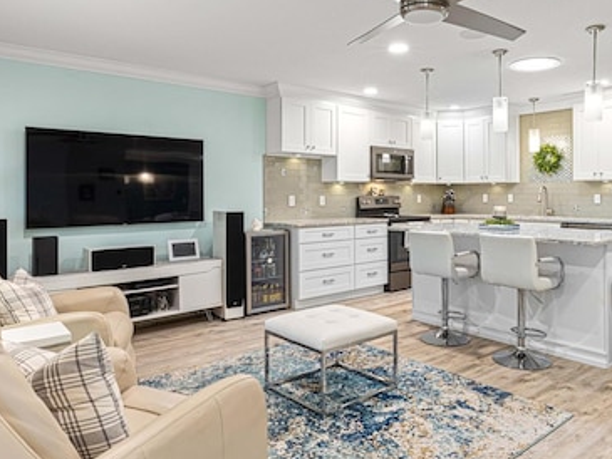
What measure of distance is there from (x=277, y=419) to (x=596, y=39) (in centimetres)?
342

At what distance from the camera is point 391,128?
21.3 ft

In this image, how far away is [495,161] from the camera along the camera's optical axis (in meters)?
6.49

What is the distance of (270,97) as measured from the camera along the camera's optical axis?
18.5 feet

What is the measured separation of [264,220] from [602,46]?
3.81 m

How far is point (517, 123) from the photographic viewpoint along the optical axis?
6.42 m

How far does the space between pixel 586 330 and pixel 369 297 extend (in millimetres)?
2848

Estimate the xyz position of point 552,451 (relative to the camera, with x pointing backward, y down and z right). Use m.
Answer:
(-2.36, 1.06, 1.19)

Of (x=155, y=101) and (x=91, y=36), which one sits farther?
(x=155, y=101)

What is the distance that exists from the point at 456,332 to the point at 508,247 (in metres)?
1.26

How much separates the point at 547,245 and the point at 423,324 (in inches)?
58.4

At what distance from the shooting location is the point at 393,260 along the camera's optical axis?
6.20 metres

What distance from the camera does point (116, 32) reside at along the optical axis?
12.6ft

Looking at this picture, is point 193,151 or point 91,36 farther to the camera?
point 193,151

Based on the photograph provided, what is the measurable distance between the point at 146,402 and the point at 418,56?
3351 mm

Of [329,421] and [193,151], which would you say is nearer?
[329,421]

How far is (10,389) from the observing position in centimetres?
121

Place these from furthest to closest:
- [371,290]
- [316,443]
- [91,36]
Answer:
[371,290]
[91,36]
[316,443]

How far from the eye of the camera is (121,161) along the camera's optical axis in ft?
15.9

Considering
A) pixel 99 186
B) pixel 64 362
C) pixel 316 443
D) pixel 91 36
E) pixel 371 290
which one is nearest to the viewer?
pixel 64 362

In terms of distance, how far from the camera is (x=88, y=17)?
3.52 metres

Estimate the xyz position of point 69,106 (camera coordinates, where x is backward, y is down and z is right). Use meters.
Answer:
(-4.67, -1.08, -2.00)

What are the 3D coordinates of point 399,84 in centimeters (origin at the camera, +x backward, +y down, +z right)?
(-531, -158, 103)
